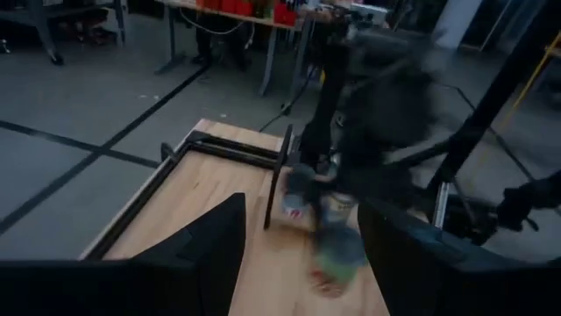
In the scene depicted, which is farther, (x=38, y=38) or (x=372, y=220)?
(x=38, y=38)

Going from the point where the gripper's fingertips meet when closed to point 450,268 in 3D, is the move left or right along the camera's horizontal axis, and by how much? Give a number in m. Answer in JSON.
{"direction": "right", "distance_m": 0.025}

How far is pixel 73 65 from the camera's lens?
302.8cm

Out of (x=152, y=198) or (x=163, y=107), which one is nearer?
(x=152, y=198)

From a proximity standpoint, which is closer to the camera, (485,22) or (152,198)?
(152,198)

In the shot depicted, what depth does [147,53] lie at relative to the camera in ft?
11.916

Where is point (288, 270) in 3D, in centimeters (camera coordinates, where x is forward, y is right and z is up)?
(60.0, 1.4, -23.3)

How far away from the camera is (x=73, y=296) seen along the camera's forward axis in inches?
1.40

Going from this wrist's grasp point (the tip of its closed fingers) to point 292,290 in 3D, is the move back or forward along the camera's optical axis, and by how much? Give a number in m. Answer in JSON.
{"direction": "forward", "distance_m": 0.457}

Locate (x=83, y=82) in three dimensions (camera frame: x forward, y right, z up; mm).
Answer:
(2790, -1972, 780)

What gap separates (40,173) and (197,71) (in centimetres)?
208.7

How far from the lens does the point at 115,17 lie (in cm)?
380.9

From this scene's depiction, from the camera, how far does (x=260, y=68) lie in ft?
12.583

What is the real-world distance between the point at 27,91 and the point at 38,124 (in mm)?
588

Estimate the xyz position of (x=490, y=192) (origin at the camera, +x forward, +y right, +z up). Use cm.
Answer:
(249.4, 184.7, -28.3)

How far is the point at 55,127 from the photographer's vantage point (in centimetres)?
217.7

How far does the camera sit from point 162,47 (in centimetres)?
384.7

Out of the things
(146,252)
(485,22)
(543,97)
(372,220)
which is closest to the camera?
(146,252)

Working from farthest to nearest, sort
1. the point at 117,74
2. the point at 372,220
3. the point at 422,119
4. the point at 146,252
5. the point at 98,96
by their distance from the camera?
1. the point at 117,74
2. the point at 98,96
3. the point at 422,119
4. the point at 372,220
5. the point at 146,252

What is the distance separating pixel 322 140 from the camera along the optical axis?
0.747 meters

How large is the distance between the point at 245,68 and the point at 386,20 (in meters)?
1.971

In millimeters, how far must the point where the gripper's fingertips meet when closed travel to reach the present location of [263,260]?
541

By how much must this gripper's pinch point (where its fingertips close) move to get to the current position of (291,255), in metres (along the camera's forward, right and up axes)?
(0.521, 0.010, -0.192)

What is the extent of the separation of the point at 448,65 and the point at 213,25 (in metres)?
4.250

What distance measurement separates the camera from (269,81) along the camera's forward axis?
11.580ft

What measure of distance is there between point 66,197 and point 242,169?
146.4cm

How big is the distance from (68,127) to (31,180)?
2.003 feet
